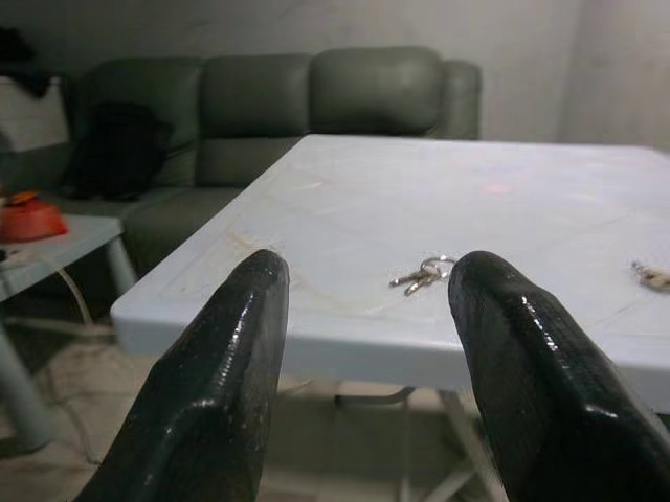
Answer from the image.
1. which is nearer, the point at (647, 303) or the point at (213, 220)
point at (647, 303)
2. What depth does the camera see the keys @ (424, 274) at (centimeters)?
37.9
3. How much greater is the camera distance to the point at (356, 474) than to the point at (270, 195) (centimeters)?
31.7
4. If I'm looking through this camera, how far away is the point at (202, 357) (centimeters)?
6.1
